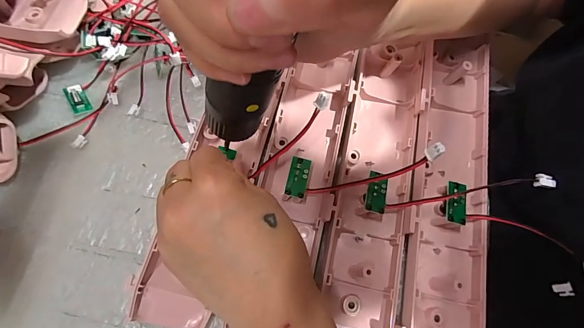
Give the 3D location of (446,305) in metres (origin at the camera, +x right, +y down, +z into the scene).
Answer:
(0.104, 0.096, 0.231)

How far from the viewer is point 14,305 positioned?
23.6 cm

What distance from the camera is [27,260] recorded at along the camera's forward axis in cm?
24.6

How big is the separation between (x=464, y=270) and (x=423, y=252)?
0.029 m

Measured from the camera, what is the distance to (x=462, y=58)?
294 mm

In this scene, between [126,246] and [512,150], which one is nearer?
[126,246]

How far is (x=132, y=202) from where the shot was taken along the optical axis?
0.260 metres

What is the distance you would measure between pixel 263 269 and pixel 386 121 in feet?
0.552

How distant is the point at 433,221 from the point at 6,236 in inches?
12.29

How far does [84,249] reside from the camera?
0.249m

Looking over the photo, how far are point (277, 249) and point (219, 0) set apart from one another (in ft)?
0.389

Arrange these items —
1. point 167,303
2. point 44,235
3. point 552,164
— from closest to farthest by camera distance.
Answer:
point 167,303
point 44,235
point 552,164

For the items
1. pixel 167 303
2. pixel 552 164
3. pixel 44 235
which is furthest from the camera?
pixel 552 164

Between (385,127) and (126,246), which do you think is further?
(385,127)

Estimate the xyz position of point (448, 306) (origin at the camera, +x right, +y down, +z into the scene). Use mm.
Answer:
(106, 96, 231)

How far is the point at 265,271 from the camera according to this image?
0.167m

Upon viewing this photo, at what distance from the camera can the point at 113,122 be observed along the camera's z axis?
0.280m

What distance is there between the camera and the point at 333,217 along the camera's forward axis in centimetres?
23.2

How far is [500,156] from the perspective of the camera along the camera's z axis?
35.5 centimetres

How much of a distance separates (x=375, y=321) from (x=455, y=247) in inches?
3.04

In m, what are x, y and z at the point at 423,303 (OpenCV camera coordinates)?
(0.090, 0.095, 0.232)

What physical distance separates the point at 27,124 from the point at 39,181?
0.054 m

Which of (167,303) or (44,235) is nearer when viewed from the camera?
(167,303)
